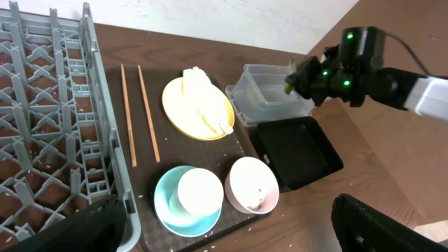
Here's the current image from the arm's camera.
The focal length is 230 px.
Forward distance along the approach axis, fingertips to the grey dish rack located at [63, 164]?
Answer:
The forward offset of the grey dish rack located at [63, 164] from the gripper's fingertips along the approach axis is 219mm.
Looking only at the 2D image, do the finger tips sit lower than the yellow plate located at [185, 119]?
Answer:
Yep.
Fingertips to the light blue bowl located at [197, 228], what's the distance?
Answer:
From the fingertips, the distance to the light blue bowl located at [197, 228] comes to 325mm.
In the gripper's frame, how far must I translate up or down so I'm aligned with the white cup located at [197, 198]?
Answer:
The up/down move of the end effector in its own frame that lines it up with the white cup located at [197, 198] is 179mm down.
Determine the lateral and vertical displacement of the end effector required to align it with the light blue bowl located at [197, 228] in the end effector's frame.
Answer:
The in-plane displacement from the gripper axis to the light blue bowl located at [197, 228] amounts to 48mm to the left and 253mm down.
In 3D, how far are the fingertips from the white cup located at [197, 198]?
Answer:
From the fingertips, the distance to the white cup located at [197, 198] comes to 266mm.
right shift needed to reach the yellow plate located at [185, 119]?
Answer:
nope
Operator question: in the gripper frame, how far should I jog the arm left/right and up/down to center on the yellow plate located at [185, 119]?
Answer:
The sideways and vertical offset from the gripper's axis to the yellow plate located at [185, 119] is 92mm to the left and 144mm down.
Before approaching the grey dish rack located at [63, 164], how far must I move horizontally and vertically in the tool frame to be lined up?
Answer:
The alignment correction needed for the grey dish rack located at [63, 164] in the gripper's frame is 255mm to the left and 138mm down.
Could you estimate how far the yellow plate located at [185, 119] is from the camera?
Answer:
Measured from the camera, the yellow plate located at [185, 119] is 523mm away.
